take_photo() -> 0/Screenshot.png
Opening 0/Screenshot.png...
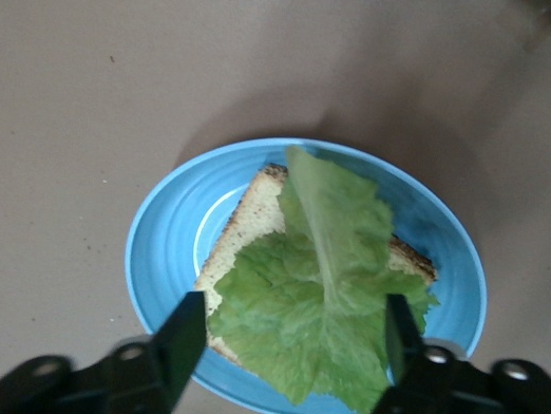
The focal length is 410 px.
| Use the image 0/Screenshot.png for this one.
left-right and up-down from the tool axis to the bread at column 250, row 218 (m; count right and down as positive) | -0.029, -0.023 |
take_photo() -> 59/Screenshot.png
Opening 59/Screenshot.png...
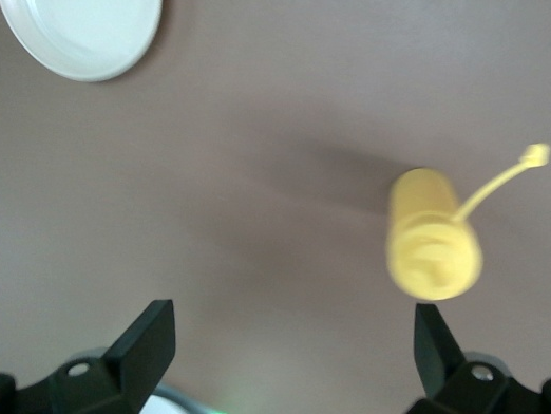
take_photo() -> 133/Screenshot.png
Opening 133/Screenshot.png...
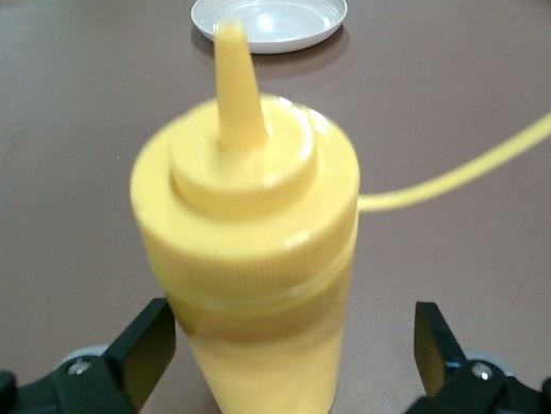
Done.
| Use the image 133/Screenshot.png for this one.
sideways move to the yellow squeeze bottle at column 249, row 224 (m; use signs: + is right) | -0.007 |
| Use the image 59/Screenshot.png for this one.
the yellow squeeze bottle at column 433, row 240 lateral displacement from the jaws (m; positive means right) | +0.088 |
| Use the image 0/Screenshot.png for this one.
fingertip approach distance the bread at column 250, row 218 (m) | 0.060 |
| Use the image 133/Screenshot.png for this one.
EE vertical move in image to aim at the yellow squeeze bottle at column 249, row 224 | up |
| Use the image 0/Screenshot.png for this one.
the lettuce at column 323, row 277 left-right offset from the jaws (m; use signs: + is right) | +0.010 |
